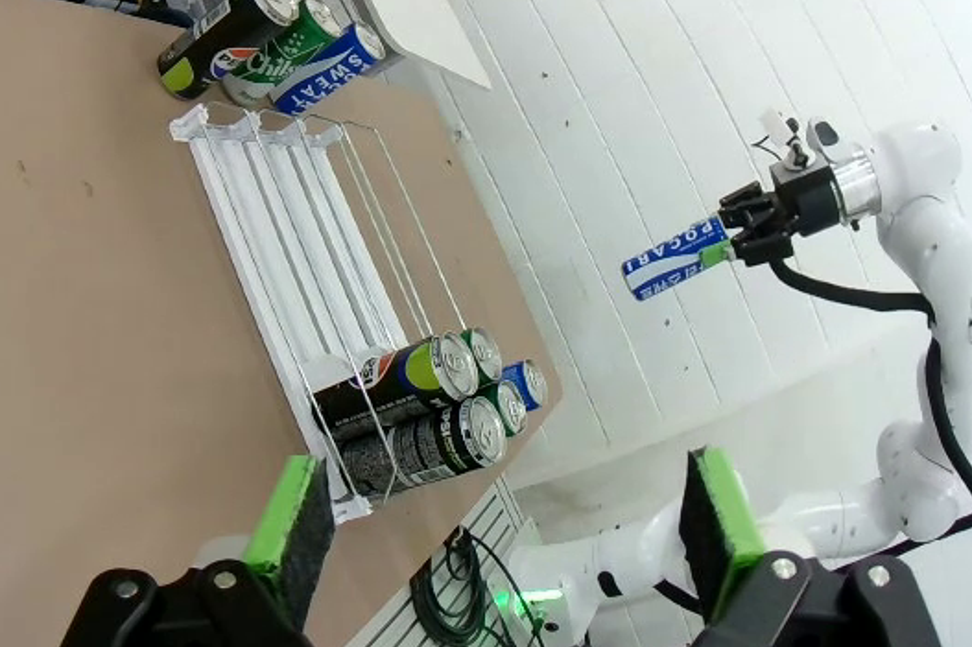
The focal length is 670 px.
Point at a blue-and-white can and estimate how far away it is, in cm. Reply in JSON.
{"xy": [681, 257], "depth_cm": 72.2}
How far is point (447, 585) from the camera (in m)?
0.85
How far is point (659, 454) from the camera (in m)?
1.89
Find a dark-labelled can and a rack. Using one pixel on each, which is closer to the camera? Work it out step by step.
Dark-labelled can: pixel (428, 376), depth ≈ 49.2 cm
Rack: pixel (281, 174), depth ≈ 67.1 cm
Depths: 49.2 < 67.1
Closer: dark-labelled can
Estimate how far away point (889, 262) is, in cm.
153.8
